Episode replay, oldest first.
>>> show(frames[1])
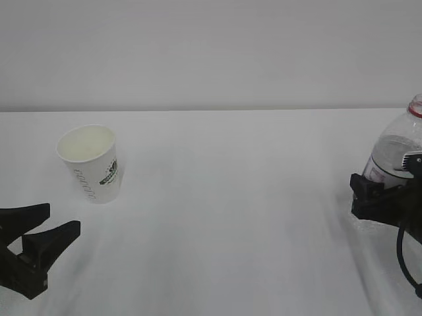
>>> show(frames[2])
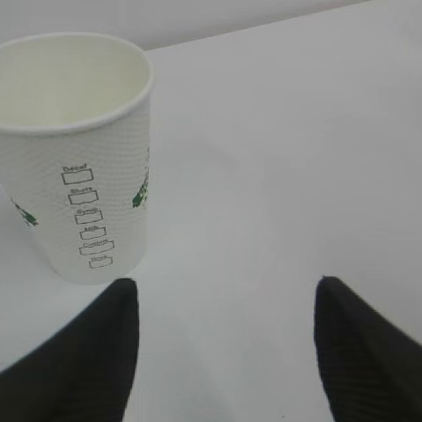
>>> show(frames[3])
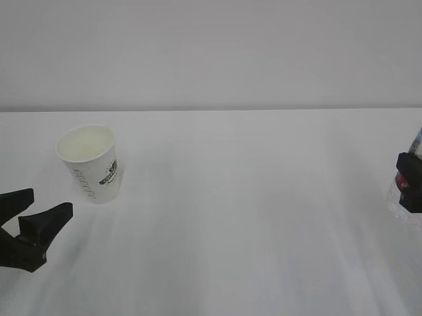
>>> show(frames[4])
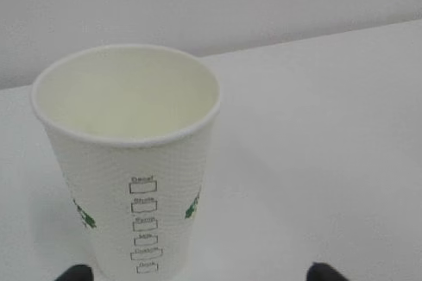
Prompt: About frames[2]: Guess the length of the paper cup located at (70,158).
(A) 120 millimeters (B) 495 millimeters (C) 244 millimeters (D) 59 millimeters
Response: A

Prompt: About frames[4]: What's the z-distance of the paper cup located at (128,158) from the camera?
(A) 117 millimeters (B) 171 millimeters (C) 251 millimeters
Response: B

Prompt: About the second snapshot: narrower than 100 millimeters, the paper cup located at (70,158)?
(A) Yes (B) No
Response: A

